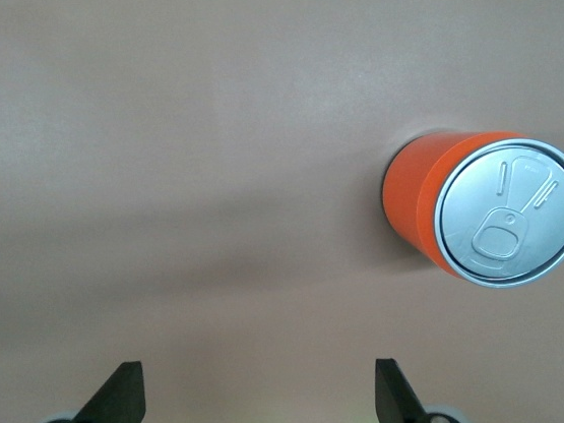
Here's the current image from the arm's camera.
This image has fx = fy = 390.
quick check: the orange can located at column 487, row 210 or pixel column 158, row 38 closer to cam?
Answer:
The orange can located at column 487, row 210
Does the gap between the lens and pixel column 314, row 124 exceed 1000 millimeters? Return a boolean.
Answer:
False
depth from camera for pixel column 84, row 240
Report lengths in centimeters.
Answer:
About 64.6 centimeters
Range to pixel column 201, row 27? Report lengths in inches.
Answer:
About 22.8 inches
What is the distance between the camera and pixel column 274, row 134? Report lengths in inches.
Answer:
About 23.9 inches
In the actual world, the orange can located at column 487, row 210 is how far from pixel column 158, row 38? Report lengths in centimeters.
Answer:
About 50.4 centimeters
